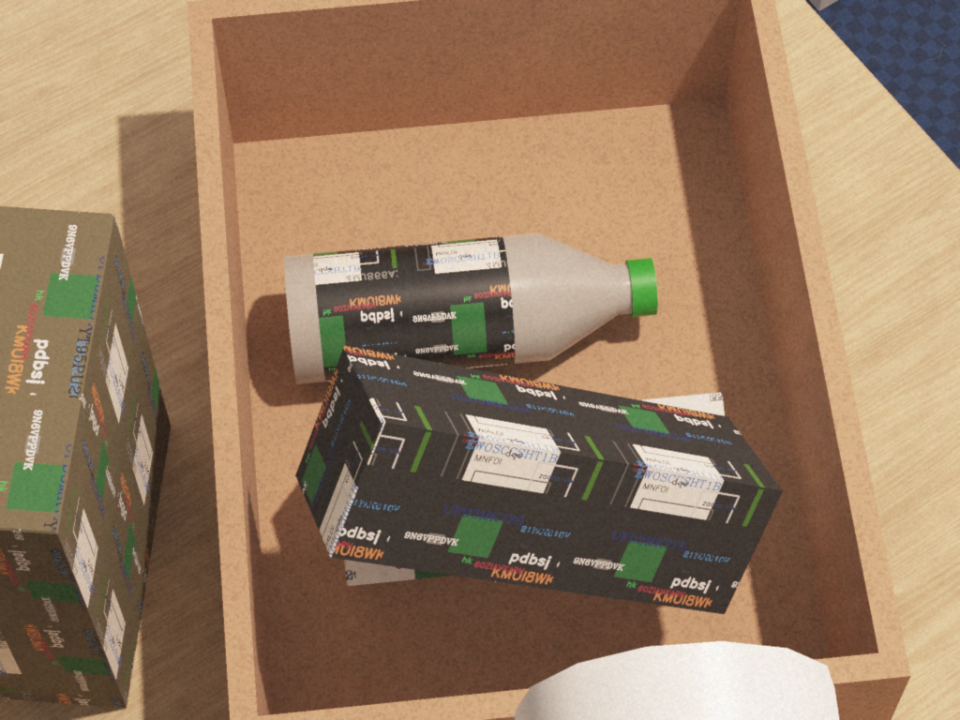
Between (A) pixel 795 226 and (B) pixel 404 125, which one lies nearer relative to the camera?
(A) pixel 795 226

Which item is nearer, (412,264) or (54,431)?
(54,431)

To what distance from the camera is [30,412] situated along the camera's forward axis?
1.006 m

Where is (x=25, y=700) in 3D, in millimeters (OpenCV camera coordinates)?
(-224, 168, 1171)

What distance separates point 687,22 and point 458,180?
0.153 metres

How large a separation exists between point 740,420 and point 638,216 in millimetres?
134

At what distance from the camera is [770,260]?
4.061ft

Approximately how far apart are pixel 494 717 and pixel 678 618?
6.91 inches

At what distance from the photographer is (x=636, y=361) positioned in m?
1.255

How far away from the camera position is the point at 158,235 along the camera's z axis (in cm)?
129.6

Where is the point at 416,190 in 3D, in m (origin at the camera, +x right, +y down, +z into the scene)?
(-0.035, -0.093, 1.305)

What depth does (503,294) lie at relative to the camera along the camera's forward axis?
1.201 m

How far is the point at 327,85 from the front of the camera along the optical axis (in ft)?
4.199

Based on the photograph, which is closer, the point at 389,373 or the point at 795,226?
the point at 389,373

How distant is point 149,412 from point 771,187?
0.334 m

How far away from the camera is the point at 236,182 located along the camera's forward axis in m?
1.308

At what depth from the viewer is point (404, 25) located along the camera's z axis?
1.239 metres
